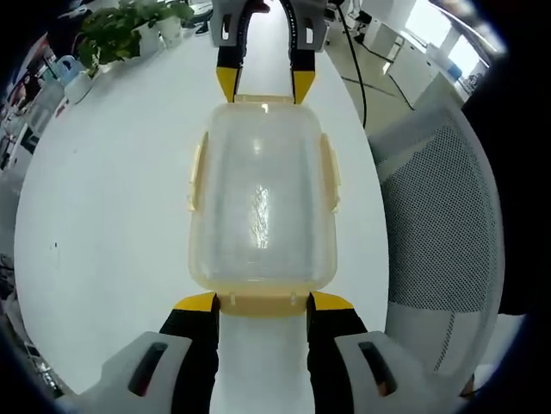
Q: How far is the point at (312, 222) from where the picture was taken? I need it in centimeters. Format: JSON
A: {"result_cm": 18.7}
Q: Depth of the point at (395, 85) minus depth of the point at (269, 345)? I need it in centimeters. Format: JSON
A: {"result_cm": 151.8}
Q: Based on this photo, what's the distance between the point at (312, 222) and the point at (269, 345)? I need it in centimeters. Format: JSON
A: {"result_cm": 15.4}
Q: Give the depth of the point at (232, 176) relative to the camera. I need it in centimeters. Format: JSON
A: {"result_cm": 19.3}
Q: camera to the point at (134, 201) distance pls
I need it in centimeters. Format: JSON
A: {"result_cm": 20.5}
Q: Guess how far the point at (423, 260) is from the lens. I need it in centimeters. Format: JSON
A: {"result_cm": 19.7}
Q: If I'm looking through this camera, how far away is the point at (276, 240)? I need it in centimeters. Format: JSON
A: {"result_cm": 18.1}
